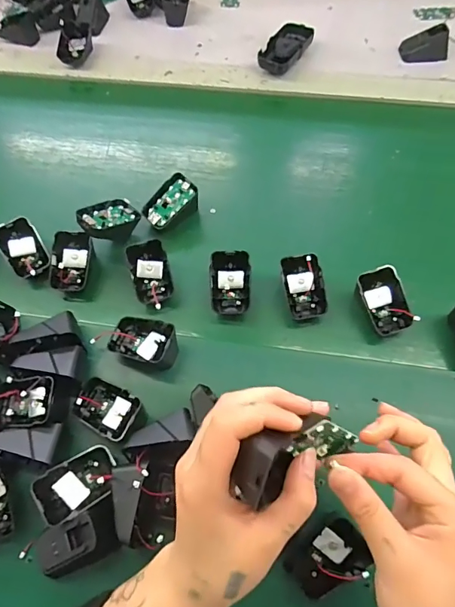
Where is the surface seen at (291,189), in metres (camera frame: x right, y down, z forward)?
(0.084, -0.151, 0.564)

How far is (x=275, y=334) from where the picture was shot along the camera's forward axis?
47.3cm

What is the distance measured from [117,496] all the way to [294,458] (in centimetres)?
19.7

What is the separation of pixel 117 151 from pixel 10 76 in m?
0.256

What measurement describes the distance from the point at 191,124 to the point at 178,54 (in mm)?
155

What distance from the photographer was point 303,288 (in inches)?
18.56

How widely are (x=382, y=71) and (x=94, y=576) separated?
74.1cm

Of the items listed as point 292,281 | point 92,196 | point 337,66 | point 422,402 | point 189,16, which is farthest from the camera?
point 189,16

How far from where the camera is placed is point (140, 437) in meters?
0.381

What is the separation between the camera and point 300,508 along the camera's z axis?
0.781 ft

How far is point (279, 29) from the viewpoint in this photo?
2.214 feet

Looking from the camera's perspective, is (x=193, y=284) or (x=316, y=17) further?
(x=316, y=17)

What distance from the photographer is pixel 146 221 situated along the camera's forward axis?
52.2 cm

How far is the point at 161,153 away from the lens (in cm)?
60.0

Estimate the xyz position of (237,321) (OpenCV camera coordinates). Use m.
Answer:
(0.011, 0.020, 0.482)

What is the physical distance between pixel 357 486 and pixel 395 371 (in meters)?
0.223

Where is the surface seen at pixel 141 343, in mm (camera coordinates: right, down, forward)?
(-90, 41, 445)

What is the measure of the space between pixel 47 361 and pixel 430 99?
624 mm

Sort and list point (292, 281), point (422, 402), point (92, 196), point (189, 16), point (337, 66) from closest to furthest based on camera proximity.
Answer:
point (422, 402) → point (292, 281) → point (92, 196) → point (337, 66) → point (189, 16)

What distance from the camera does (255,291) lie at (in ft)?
1.640

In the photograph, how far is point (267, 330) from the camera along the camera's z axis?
47.6cm

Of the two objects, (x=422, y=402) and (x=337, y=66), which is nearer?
(x=422, y=402)

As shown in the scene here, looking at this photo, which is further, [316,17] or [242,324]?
[316,17]
